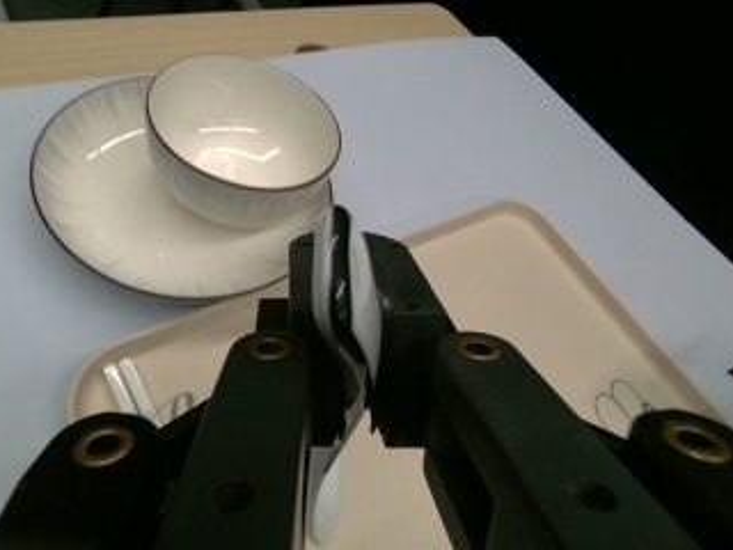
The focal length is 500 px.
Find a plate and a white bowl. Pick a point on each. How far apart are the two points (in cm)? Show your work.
Plate: at (170, 255), depth ~ 30.2 cm
White bowl: at (246, 138), depth ~ 33.4 cm
Difference across the image ~ 9.0 cm
Depth difference = 33.4 - 30.2 = 3.2 cm
Straight-line distance = sqrt(difference across the image**2 + depth difference**2) = sqrt(9.0**2 + 3.2**2) = 9.6 cm
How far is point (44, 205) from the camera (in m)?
0.273
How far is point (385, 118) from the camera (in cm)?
44.7
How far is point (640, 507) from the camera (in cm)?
4.9
